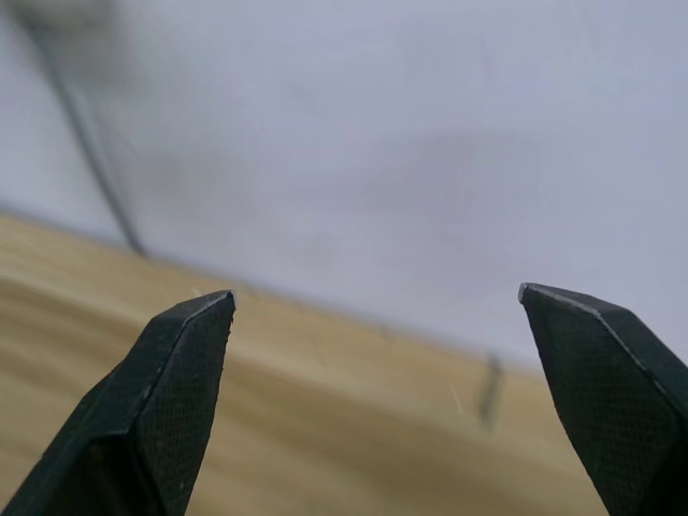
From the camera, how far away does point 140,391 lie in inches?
2.41

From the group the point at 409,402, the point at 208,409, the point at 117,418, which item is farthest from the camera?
the point at 409,402

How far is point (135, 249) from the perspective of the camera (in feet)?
1.114

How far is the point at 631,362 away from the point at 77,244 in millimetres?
377

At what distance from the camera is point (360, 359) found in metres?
0.281

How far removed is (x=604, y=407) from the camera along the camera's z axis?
7.0cm

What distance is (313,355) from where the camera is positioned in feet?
0.919

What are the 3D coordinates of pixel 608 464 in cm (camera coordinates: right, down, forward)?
(4.4, 3.4, 6.9)

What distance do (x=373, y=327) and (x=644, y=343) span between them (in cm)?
23.6

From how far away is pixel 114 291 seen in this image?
1.005ft

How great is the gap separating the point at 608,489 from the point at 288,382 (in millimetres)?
214

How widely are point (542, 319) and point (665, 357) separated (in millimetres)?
30

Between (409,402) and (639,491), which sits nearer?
(639,491)

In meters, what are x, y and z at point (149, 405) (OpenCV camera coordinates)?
(-0.028, 0.021, 0.061)

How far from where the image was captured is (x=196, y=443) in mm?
75

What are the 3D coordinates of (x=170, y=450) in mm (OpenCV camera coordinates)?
(-27, 30, 65)

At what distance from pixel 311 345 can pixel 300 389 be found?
34 mm

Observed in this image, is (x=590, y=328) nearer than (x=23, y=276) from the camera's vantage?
Yes

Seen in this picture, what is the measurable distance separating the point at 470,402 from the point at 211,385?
218mm

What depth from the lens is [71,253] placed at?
33.0cm

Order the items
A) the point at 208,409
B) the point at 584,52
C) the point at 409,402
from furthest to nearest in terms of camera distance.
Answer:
the point at 409,402
the point at 584,52
the point at 208,409

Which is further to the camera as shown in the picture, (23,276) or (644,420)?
(23,276)

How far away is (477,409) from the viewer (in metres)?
0.260
